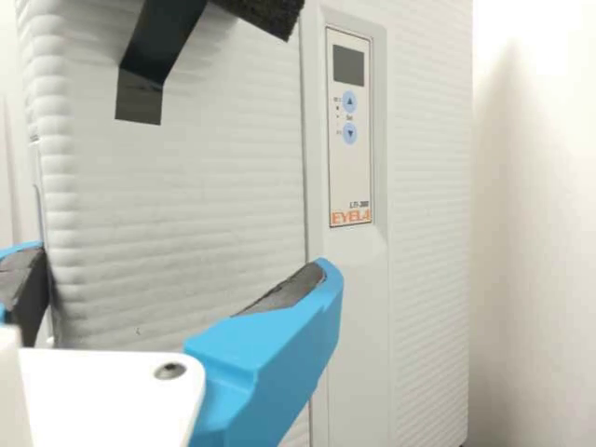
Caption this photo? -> Gripper facing a ribbed lab appliance
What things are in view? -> A pale ribbed appliance with a button panel, blue and black gripper fingers, black tape and a plain wall.
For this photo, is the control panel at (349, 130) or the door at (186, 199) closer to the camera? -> door
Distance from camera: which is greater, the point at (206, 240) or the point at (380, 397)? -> point at (380, 397)
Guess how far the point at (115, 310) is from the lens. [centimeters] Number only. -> 12.8
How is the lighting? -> Bright, washed out on the right
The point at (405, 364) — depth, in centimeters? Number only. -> 21.0
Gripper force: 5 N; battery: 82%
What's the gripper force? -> 5 N
